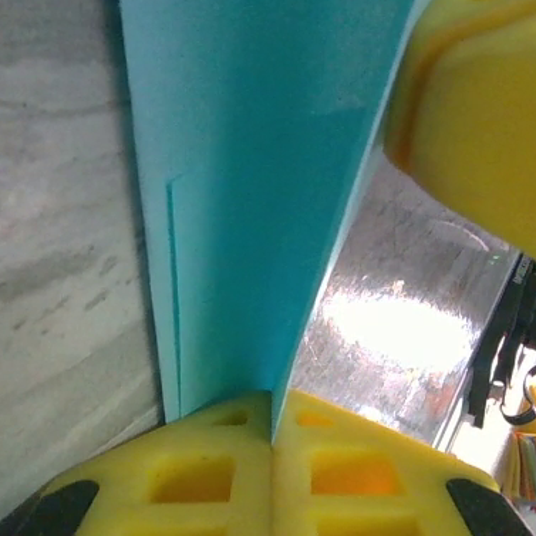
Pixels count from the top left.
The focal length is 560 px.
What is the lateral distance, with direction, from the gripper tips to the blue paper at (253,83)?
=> About 2 millimetres to the left, I think.
